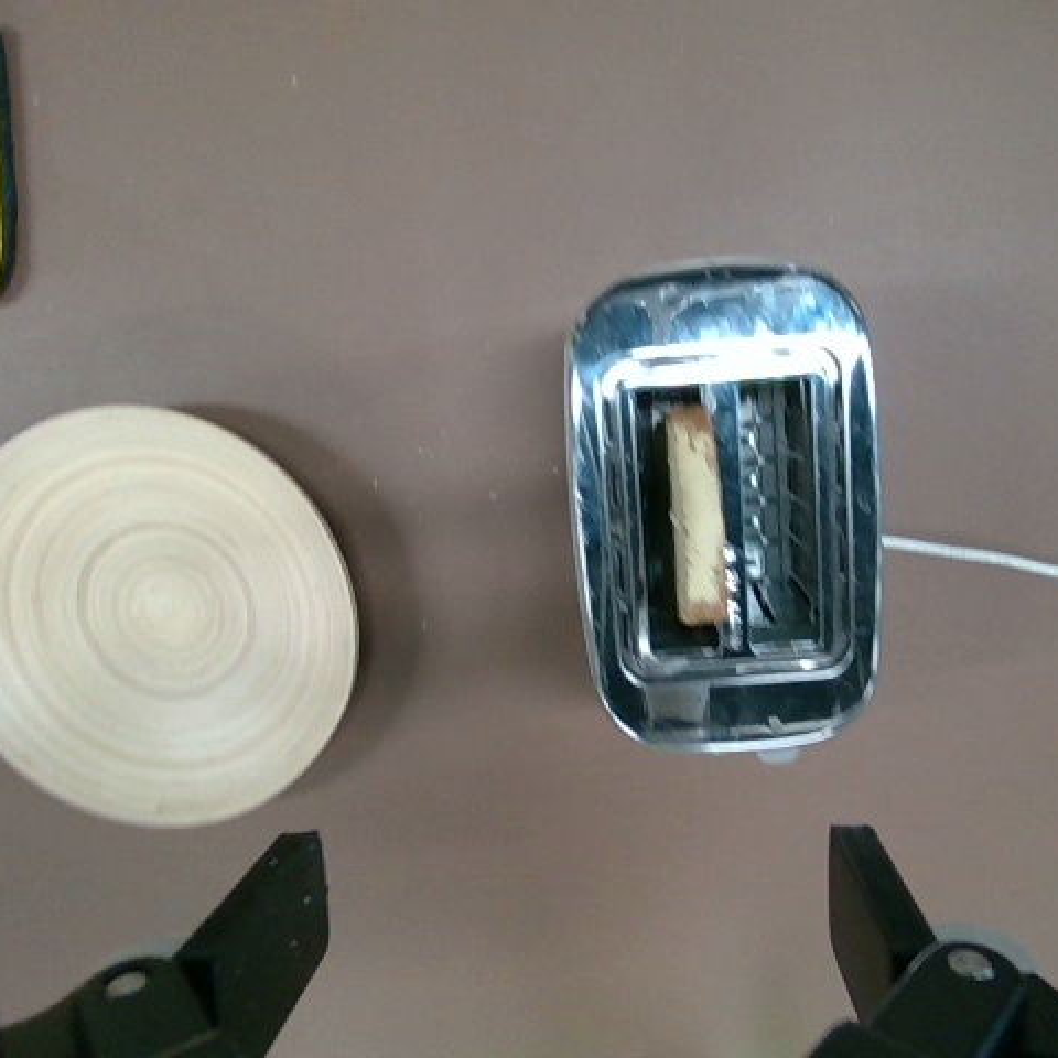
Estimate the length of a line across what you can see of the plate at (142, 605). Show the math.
True size ≈ 30.8 cm
Edge pixels: (144, 408), (144, 823)
Apparent size = 823 - 408 = 415 px
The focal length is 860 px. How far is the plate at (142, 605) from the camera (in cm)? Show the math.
Depth = focal length × true size / apparent size = 860 × 30.8 / 415 = 63.8 cm
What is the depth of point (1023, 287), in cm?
57.9
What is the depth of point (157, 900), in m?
0.683
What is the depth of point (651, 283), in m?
0.414
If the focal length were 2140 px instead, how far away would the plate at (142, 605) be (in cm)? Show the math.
Depth = focal length × true size / apparent size = 2140 × 30.8 / 415 = 158.8 cm
